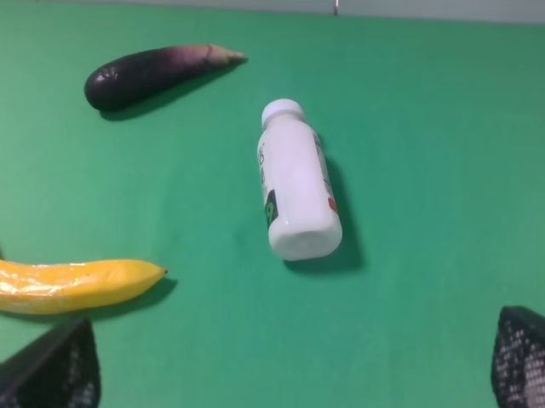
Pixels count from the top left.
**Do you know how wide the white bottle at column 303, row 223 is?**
It's about 53 mm across.

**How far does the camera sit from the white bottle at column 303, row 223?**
Estimated at 385 mm.

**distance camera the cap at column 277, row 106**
473 mm or so.

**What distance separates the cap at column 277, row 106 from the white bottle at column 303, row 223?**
Roughly 138 mm in a straight line.

